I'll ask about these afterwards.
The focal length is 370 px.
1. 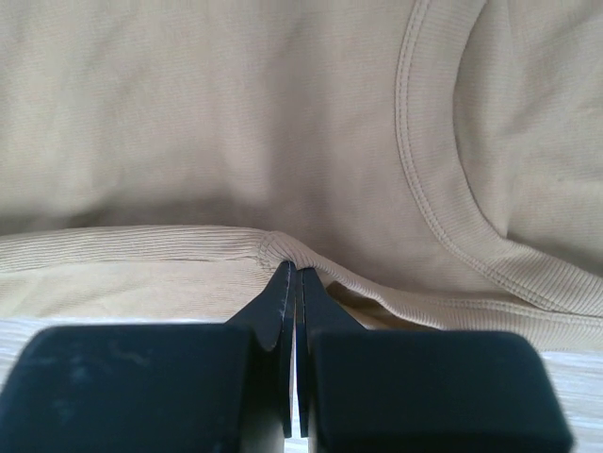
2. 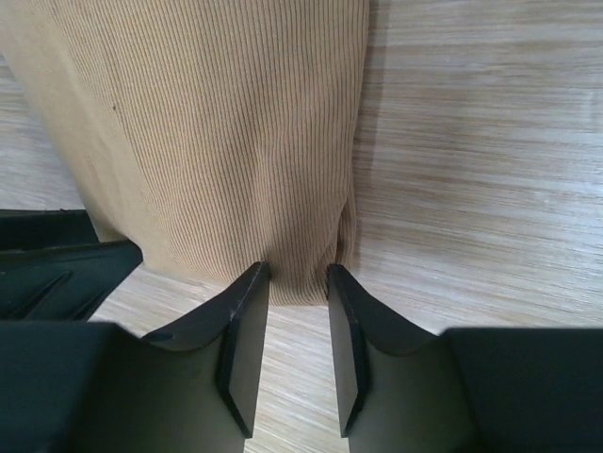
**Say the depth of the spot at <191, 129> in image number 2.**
Roughly 133 millimetres

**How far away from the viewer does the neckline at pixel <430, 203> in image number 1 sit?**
Roughly 178 millimetres

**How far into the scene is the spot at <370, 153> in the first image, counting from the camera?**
Roughly 171 millimetres

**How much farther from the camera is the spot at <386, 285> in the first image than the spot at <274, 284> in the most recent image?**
46 millimetres

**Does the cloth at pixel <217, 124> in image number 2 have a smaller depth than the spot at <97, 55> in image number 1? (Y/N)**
Y

